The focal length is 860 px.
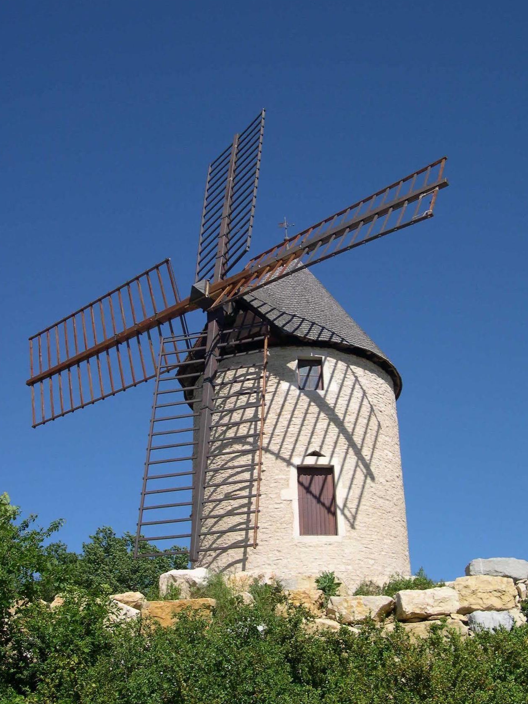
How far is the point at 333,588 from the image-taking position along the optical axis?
43.6 ft

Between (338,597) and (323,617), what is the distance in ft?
1.17

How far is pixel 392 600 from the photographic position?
41.1 feet

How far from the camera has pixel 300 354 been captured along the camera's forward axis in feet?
51.9

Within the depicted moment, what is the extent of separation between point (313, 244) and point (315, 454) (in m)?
3.73

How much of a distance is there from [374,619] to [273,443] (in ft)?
12.8

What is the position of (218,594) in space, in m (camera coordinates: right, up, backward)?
(-0.70, -3.73, -13.21)

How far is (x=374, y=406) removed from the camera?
15.9 meters

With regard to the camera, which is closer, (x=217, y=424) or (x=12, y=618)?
(x=12, y=618)

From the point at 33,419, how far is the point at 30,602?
7189 mm

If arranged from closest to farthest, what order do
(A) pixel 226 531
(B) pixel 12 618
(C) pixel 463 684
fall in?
(C) pixel 463 684
(B) pixel 12 618
(A) pixel 226 531

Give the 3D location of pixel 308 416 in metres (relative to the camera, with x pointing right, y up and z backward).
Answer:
(0.80, -1.15, -15.28)

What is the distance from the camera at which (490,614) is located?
12.2 metres

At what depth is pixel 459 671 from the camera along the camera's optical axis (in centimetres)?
996

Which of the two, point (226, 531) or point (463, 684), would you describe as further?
point (226, 531)

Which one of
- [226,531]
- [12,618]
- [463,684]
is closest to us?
[463,684]

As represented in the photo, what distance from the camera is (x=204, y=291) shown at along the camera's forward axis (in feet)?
54.6

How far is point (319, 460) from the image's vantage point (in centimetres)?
1492

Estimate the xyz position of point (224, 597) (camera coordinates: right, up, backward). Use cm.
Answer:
(-60, -373, -1306)

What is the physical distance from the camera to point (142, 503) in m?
15.1

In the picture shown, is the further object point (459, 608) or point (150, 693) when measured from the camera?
point (459, 608)

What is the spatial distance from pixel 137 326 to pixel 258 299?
277 cm

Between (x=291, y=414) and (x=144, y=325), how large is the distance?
13.5 feet
